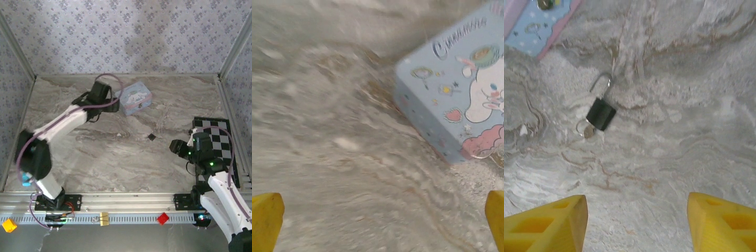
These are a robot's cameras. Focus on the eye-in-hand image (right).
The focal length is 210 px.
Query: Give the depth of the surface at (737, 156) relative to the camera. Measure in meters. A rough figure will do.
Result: 0.16 meters
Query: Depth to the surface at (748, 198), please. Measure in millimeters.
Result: 147 millimeters
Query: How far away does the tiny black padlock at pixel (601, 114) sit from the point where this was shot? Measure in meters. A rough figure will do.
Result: 0.23 meters
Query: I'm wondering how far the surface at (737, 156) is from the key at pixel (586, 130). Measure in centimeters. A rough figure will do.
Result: 17 centimeters
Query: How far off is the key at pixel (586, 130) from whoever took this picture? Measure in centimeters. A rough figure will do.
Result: 25 centimeters
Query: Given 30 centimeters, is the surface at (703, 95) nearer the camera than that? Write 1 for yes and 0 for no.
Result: 1
